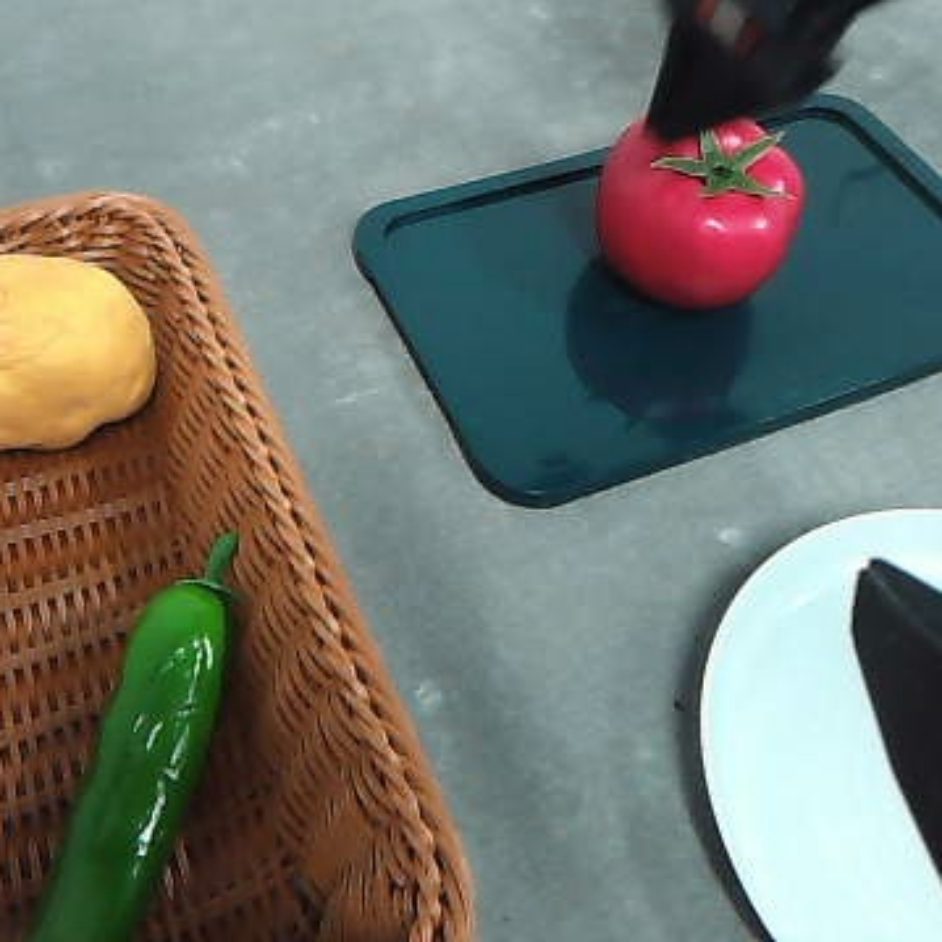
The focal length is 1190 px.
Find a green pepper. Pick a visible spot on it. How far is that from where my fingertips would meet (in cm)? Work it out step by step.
Where the fingertips would meet: at (428, 600), depth ≈ 12.3 cm
Green pepper: at (156, 725), depth ≈ 33.1 cm
Forward = object depth - fingertip depth = 33.1 - 12.3 = 20.8 cm
Right of the fingertips ≈ -7.4 cm
Down from the fingertips ≈ 8.4 cm
Straight-line distance = √(forward² + right² + down²) = √(20.8² + (-7.4)² + 8.4²) = 23.6 cm
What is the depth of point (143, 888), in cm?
31.2
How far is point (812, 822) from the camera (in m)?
0.36
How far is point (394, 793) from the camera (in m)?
0.30
